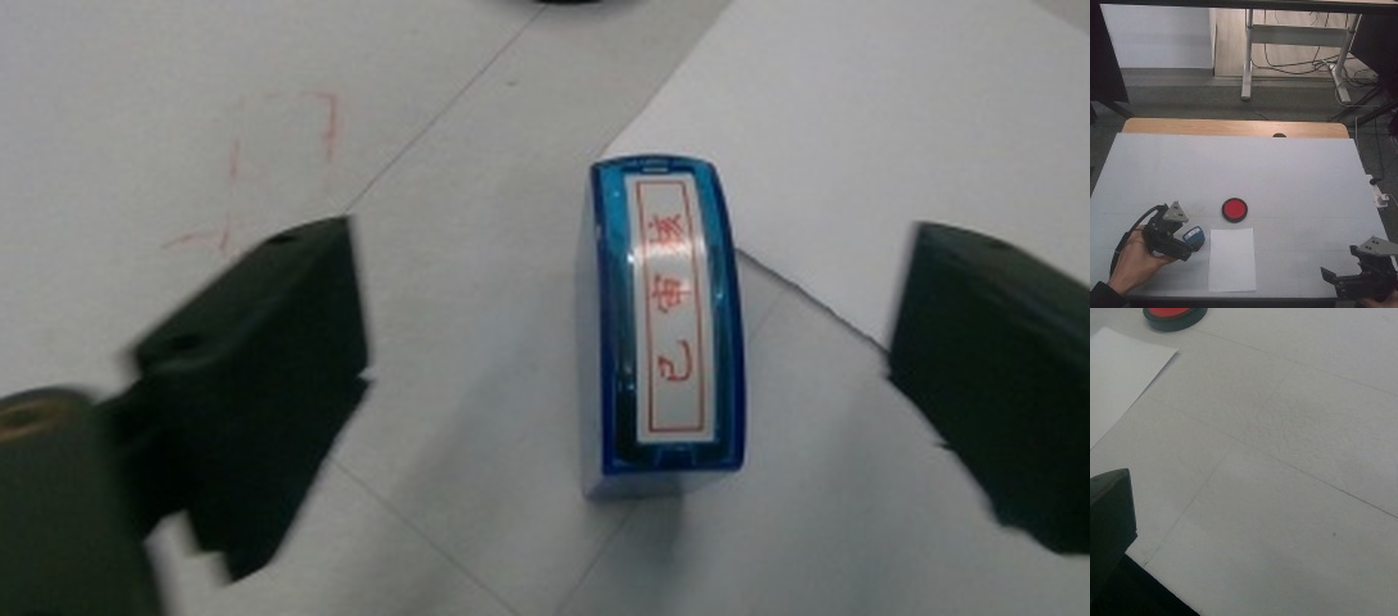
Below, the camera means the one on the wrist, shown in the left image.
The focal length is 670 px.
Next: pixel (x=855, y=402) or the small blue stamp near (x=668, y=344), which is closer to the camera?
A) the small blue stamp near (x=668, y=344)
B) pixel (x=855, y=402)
A
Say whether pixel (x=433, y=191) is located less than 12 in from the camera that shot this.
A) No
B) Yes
B
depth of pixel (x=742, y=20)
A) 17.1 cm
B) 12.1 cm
A
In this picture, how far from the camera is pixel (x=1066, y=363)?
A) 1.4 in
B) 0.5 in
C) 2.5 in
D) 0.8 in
C
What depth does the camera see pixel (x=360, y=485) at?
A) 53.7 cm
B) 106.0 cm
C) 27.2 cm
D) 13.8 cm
D
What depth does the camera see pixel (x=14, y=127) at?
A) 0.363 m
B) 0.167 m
B
